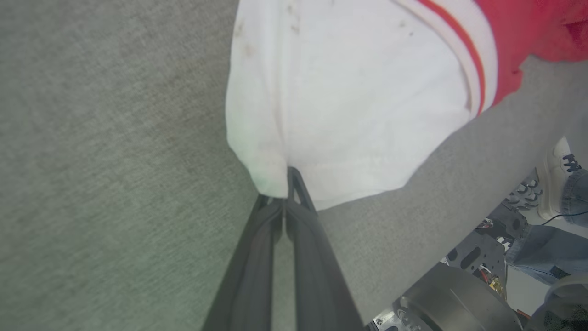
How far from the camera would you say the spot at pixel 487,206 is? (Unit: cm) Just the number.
14.4
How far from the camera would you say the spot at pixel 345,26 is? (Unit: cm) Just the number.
10.1
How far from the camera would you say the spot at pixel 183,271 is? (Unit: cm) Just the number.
9.6
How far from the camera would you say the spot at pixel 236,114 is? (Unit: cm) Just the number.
9.3
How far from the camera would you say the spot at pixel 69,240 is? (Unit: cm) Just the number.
8.2
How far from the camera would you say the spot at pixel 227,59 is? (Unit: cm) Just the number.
9.0
